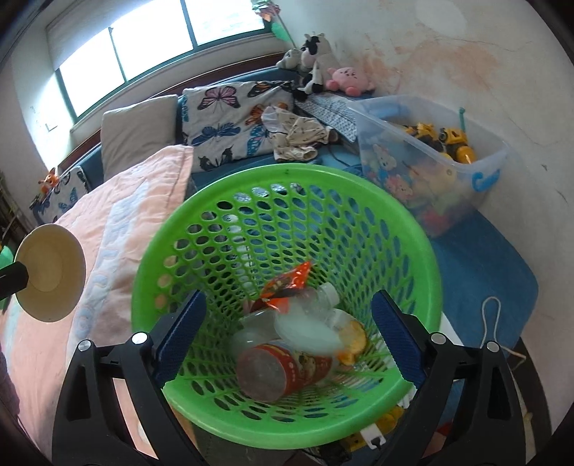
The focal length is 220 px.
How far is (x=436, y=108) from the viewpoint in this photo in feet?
1.74

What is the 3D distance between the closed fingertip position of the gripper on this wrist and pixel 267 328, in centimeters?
18.2

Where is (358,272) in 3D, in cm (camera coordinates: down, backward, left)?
(5.6, -28.4, -9.4)

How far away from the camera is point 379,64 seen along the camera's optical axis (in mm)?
674

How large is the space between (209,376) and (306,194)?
0.747 feet

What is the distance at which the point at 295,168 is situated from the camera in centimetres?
24.9

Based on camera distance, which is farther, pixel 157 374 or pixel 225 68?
pixel 225 68

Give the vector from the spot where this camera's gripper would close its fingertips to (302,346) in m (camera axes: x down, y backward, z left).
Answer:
(0.085, -0.080, -0.014)

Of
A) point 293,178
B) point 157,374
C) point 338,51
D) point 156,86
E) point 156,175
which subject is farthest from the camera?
point 156,86

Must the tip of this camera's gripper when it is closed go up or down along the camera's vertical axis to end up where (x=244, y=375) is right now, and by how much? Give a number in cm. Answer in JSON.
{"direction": "down", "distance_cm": 9.8}

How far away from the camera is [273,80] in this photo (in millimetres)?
1014

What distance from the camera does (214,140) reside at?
96.1cm

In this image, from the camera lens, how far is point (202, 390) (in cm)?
12.8

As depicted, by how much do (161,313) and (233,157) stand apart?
2.931 ft

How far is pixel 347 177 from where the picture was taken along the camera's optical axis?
232 mm

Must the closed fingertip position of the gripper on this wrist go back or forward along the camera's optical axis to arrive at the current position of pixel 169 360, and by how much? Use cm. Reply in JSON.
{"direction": "back", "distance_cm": 6.5}

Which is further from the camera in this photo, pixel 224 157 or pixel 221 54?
pixel 221 54

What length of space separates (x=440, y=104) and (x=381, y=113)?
0.22 m

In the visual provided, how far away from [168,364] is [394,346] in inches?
3.66

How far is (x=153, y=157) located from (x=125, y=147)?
0.74 metres

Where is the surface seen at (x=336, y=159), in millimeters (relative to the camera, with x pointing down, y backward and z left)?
(-279, -815, -184)

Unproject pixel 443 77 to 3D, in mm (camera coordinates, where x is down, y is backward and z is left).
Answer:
(-483, -436, -488)

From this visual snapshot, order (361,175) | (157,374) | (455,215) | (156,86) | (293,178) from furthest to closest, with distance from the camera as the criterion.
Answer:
(156,86) > (361,175) > (455,215) > (293,178) > (157,374)

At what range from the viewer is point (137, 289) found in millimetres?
159

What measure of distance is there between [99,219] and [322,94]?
3.309 feet

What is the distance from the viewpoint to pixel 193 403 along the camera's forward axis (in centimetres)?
10.2

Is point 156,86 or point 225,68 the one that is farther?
point 156,86
